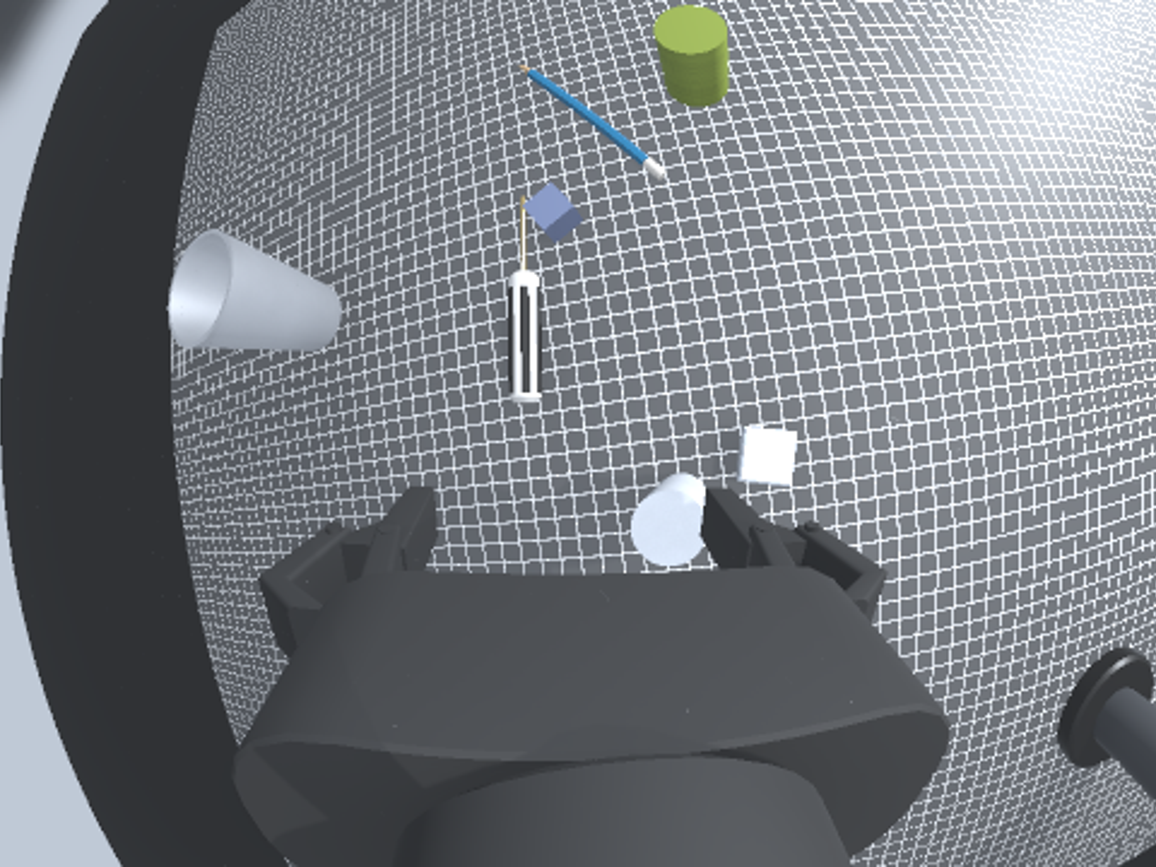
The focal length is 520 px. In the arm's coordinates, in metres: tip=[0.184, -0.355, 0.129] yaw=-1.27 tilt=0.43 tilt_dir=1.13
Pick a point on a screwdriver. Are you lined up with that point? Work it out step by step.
Screwdriver: pixel (523, 328)
Where the gripper would land: (632, 479)
Error right in the picture ≈ -0.058 m
Error up in the picture ≈ 0.085 m
Picture right, in the arm's axes = (cos(yaw), sin(yaw)) = (cos(-1.27), sin(-1.27)) = (0.296, -0.955)
Picture up, in the arm's axes = (-sin(yaw), cos(yaw)) = (0.955, 0.296)
Move = error right · picture right + error up · picture up = -0.058 · (0.296, -0.955) + 0.085 · (0.955, 0.296) = (0.064, 0.081) m
Target = tip + move = (0.184, -0.355) + (0.064, 0.081) = (0.248, -0.274) m
Distance to move = √(0.064² + 0.081²) = 0.103 m
Lined up (within 0.02 m)? 0.103 ≥ 0.02, so no
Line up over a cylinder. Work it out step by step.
Cylinder: pixel (670, 521)
Where the gripper would land: (632, 479)
Error right in the picture ≈ 0.029 m
Error up in the picture ≈ -0.008 m
Picture right, in the arm's axes = (cos(yaw), sin(yaw)) = (cos(-1.27), sin(-1.27)) = (0.296, -0.955)
Picture up, in the arm's axes = (-sin(yaw), cos(yaw)) = (0.955, 0.296)
Move = error right · picture right + error up · picture up = 0.029 · (0.296, -0.955) + (-0.008) · (0.955, 0.296) = (0.001, -0.030) m
Target = tip + move = (0.184, -0.355) + (0.001, -0.030) = (0.185, -0.385) m
Distance to move = √(0.001² + (-0.030)²) = 0.030 m
Lined up before moving (within 0.02 m)? 0.030 ≥ 0.02, so no
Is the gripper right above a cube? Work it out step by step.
Cube: pixel (767, 456)
Where the gripper would land: (632, 479)
Error right in the picture ≈ 0.073 m
Error up in the picture ≈ 0.015 m
Picture right, in the arm's axes = (cos(yaw), sin(yaw)) = (cos(-1.27), sin(-1.27)) = (0.296, -0.955)
Picture up, in the arm's axes = (-sin(yaw), cos(yaw)) = (0.955, 0.296)
Move = error right · picture right + error up · picture up = 0.073 · (0.296, -0.955) + 0.015 · (0.955, 0.296) = (0.036, -0.065) m
Target = tip + move = (0.184, -0.355) + (0.036, -0.065) = (0.220, -0.420) m
Distance to move = √(0.036² + (-0.065)²) = 0.074 m
Lined up (within 0.02 m)? 0.074 ≥ 0.02, so no
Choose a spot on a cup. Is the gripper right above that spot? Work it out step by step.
Cup: pixel (251, 302)
Where the gripper would land: (632, 479)
Error right in the picture ≈ -0.203 m
Error up in the picture ≈ 0.103 m
Picture right, in the arm's axes = (cos(yaw), sin(yaw)) = (cos(-1.27), sin(-1.27)) = (0.296, -0.955)
Picture up, in the arm's axes = (-sin(yaw), cos(yaw)) = (0.955, 0.296)
Move = error right · picture right + error up · picture up = -0.203 · (0.296, -0.955) + 0.103 · (0.955, 0.296) = (0.038, 0.224) m
Target = tip + move = (0.184, -0.355) + (0.038, 0.224) = (0.222, -0.131) m
Distance to move = √(0.038² + 0.224²) = 0.227 m
Lined up (within 0.02 m)? 0.227 ≥ 0.02, so no
